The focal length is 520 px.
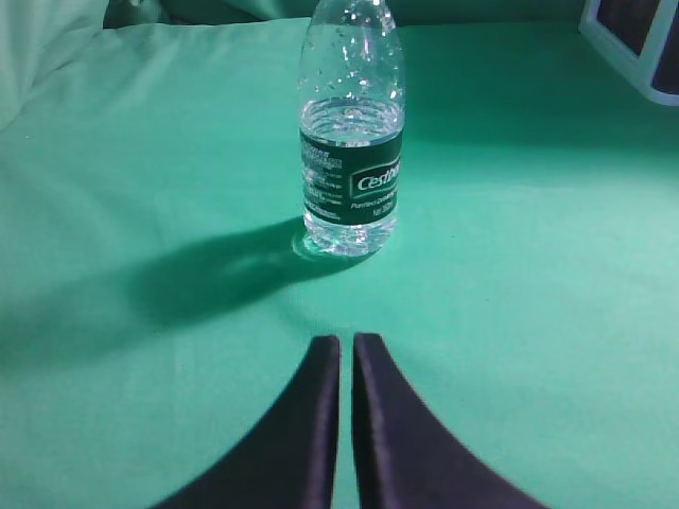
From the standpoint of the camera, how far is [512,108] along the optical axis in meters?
0.496

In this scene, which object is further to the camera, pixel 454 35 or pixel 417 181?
pixel 454 35

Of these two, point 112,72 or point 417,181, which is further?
point 112,72

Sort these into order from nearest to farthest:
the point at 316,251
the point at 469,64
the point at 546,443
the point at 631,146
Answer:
the point at 546,443 → the point at 316,251 → the point at 631,146 → the point at 469,64

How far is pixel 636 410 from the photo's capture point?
239 mm

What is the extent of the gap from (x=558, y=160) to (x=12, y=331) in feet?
1.295

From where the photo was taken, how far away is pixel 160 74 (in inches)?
21.83

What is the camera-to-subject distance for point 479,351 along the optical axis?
26.6 centimetres

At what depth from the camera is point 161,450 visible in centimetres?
22.4

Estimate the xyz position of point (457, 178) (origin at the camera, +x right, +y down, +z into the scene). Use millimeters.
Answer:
(88, -47, 400)

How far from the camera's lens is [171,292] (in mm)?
300

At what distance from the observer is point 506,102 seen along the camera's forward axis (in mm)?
509

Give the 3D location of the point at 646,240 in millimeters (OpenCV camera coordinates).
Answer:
(197, 0, 340)

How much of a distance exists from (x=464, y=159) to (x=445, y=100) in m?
0.113

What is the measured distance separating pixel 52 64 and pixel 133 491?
489 millimetres

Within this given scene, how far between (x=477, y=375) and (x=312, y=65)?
0.173 metres

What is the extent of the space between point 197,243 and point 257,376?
11.7 centimetres

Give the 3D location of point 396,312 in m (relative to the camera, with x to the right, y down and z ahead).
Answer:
(0.030, 0.040, 0.288)

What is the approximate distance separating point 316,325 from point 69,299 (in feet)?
0.463

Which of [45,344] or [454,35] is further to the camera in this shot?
[454,35]

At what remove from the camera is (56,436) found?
0.753 feet

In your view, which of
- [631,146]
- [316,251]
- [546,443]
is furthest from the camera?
[631,146]

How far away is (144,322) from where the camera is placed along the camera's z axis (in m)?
0.282
